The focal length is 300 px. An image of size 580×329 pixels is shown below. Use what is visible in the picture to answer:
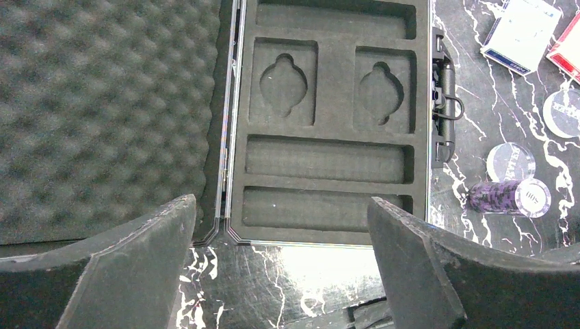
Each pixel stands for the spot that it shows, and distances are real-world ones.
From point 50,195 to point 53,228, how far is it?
23 millimetres

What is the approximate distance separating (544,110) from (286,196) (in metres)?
0.357

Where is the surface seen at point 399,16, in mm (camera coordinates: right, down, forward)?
(133, -175, 339)

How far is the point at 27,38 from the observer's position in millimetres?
194

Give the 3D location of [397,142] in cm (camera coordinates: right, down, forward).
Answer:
(11.7, -2.6, 30.6)

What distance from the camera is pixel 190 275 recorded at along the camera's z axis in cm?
33.1

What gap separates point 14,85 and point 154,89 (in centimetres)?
9.4

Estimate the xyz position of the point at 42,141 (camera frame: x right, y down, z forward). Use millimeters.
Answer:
(-165, -18, 199)

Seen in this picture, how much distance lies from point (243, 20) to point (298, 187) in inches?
7.17

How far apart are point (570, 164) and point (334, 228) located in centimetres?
32.9

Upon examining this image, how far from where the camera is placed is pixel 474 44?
38.2 cm

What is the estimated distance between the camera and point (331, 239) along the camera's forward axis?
29.3 centimetres

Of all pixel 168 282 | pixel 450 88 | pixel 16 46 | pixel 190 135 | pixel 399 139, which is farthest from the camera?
pixel 450 88

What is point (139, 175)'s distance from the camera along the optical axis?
9.80 inches

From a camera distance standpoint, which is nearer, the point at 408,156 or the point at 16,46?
the point at 16,46

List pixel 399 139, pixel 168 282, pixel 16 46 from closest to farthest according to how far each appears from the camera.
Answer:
pixel 168 282 < pixel 16 46 < pixel 399 139

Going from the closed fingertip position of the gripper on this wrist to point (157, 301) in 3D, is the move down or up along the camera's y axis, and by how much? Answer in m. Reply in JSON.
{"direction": "down", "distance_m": 0.031}

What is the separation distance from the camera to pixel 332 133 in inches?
11.87

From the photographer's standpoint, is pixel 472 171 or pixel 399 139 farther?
pixel 472 171

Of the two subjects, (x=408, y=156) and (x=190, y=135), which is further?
(x=408, y=156)

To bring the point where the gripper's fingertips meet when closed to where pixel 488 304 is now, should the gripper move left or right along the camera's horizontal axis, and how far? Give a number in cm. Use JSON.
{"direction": "right", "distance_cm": 4.4}

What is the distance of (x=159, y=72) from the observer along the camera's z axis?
0.858ft

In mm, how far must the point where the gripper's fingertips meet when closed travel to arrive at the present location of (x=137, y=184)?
156

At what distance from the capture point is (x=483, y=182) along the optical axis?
0.358m

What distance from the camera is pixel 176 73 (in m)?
0.274

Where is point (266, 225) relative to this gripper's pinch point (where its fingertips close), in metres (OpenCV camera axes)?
(-0.017, 0.043, 0.163)

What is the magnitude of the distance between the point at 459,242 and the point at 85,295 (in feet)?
0.330
